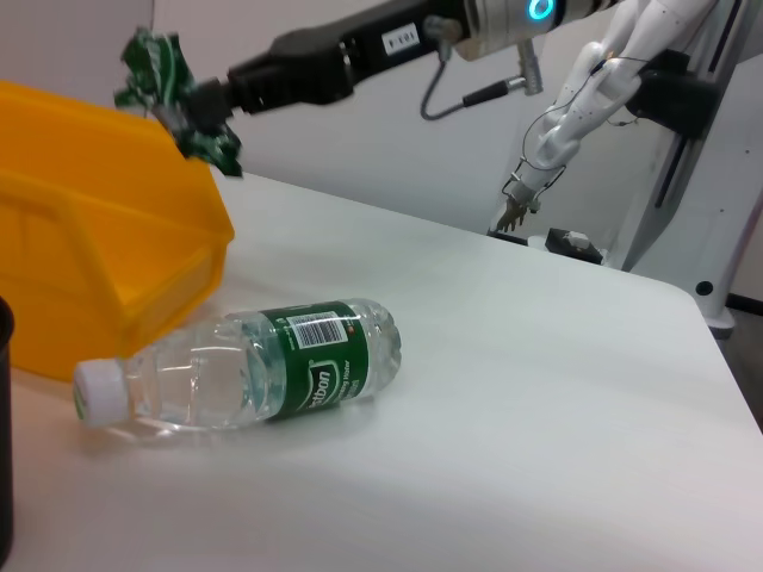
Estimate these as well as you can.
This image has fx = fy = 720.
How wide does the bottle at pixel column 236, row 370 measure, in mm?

Approximately 57 mm

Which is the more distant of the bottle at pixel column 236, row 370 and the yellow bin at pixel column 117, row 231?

The yellow bin

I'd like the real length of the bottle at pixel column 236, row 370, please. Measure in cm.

Approximately 18.0 cm

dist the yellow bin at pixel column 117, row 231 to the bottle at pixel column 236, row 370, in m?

Approximately 0.172 m

